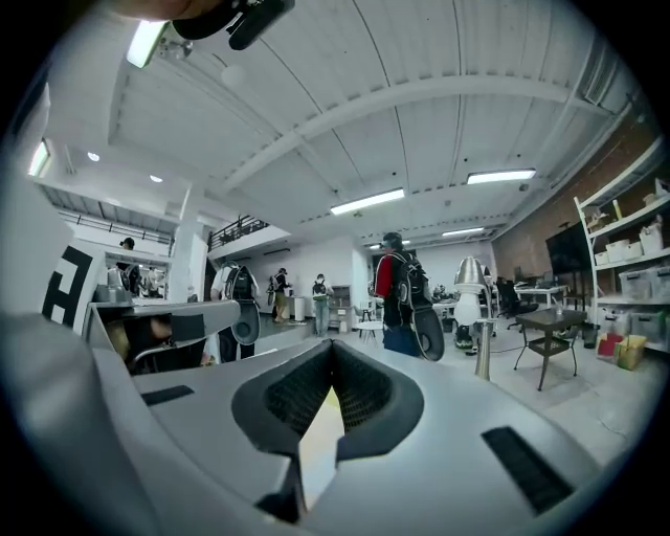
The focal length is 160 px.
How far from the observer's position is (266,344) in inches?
104.18

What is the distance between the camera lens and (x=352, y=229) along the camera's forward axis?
14.449 feet

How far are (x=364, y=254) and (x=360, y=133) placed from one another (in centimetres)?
411.8

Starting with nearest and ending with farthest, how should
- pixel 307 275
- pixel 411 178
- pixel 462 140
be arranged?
pixel 462 140 < pixel 411 178 < pixel 307 275

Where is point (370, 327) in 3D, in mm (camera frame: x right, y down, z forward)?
(420, 758, 1833)

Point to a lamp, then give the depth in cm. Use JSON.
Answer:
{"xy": [477, 306], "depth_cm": 23.0}

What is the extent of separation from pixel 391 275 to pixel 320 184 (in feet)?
6.459

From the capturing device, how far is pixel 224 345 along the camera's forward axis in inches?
51.73

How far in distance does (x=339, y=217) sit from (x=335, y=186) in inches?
43.86

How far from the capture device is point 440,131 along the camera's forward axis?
1.358m

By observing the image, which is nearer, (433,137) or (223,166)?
(433,137)

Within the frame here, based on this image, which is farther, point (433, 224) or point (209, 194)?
point (433, 224)

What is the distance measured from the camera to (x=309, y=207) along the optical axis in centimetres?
318.5

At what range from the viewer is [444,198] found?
9.067ft

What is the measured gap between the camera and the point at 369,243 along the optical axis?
516.5 centimetres

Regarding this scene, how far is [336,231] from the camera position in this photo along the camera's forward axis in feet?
14.884

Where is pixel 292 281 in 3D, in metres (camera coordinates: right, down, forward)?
(-1.392, 0.523, 5.021)

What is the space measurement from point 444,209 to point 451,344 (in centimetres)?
294.0
